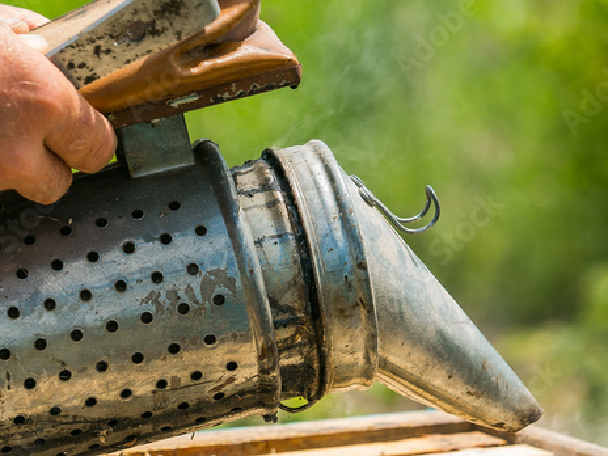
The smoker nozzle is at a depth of 0.694 meters.
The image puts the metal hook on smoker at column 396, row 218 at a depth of 0.708 meters.
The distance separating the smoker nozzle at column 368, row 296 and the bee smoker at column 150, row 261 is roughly 0.084 meters.
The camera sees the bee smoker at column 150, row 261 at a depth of 0.685 meters.
